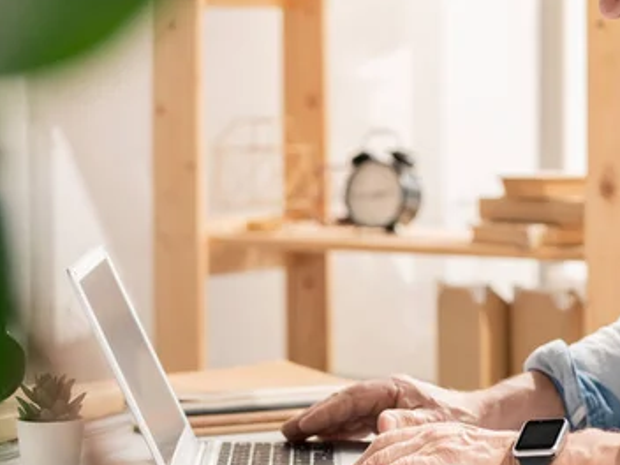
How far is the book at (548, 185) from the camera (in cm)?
300.0
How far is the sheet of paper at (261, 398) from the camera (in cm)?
168.6
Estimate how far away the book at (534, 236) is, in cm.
296.1
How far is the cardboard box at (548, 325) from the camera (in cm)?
301.6
